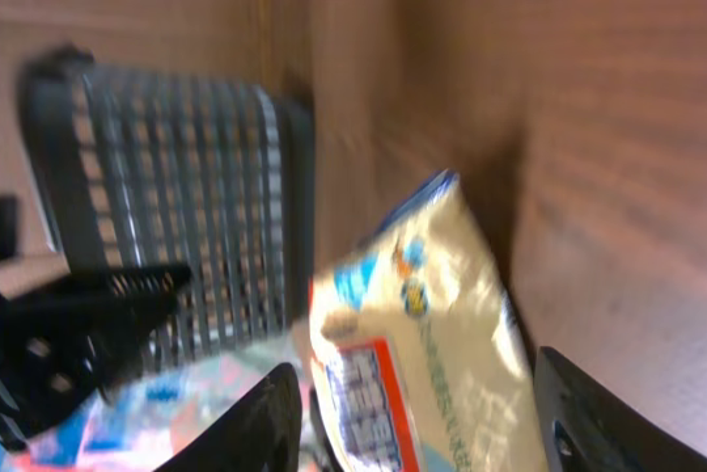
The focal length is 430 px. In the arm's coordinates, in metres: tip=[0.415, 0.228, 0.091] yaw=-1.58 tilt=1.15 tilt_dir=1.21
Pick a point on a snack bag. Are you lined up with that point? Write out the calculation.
Snack bag: pixel (420, 369)
Where the gripper would land if lowered straight down: (671, 330)
Offset right in the picture ≈ -0.090 m
Offset up in the picture ≈ -0.040 m
Picture right, in the arm's axes = (cos(yaw), sin(yaw)) = (cos(-1.58), sin(-1.58)) = (-0.009, -1.000)
Picture up, in the arm's axes = (-sin(yaw), cos(yaw)) = (1.000, -0.009)
Move = offset right × picture right + offset up × picture up = -0.090 × (-0.009, -1.000) + (-0.040) × (1.000, -0.009) = (-0.039, 0.090) m
New position = tip + move = (0.415, 0.228) + (-0.039, 0.090) = (0.376, 0.318) m
Length of the move = √((-0.039)² + 0.090²) = 0.098 m
Lined up (within 0.02 m)? 0.098 ≥ 0.02, so no
